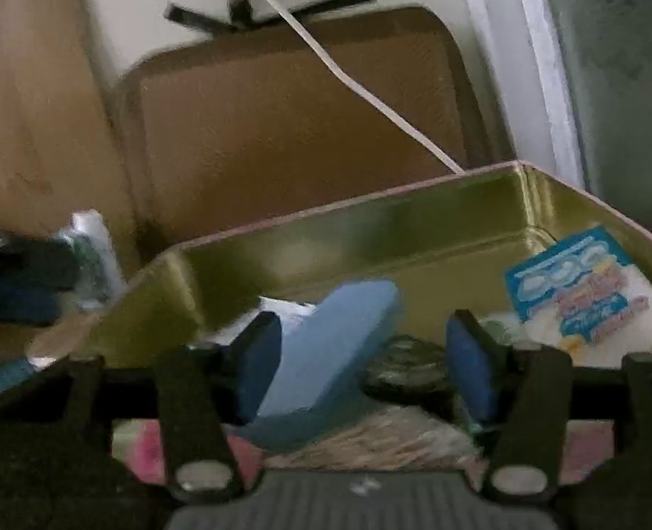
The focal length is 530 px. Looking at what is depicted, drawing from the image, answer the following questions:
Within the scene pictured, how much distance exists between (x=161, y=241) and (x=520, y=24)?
1.393 ft

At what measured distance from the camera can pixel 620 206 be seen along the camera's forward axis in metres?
0.44

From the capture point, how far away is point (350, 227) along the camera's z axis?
40.4 centimetres

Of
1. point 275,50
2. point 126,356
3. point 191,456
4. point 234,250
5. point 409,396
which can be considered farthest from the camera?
point 275,50

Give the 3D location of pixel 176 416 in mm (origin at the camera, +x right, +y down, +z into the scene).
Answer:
(-21, 22, 73)

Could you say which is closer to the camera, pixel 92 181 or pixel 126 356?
pixel 126 356

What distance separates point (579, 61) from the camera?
421 mm

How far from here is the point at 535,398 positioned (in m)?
0.07

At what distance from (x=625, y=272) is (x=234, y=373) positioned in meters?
0.17

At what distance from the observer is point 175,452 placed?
66 mm

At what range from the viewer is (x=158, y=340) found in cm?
36.7

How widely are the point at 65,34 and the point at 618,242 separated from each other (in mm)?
519

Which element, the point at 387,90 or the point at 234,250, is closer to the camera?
the point at 234,250

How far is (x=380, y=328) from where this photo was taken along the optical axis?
283mm

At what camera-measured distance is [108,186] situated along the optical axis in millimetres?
510

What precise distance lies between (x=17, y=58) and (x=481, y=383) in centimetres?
55.9

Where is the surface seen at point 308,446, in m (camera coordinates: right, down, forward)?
(-0.008, 0.075, 0.211)

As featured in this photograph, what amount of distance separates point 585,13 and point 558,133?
0.436 ft

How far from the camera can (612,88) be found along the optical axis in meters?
0.39

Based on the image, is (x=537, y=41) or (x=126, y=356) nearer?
(x=126, y=356)

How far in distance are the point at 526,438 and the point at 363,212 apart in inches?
13.32

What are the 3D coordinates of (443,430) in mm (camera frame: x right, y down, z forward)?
(44, 64, 194)

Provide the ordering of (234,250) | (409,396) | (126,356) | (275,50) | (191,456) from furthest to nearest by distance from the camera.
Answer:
(275,50) → (234,250) → (126,356) → (409,396) → (191,456)
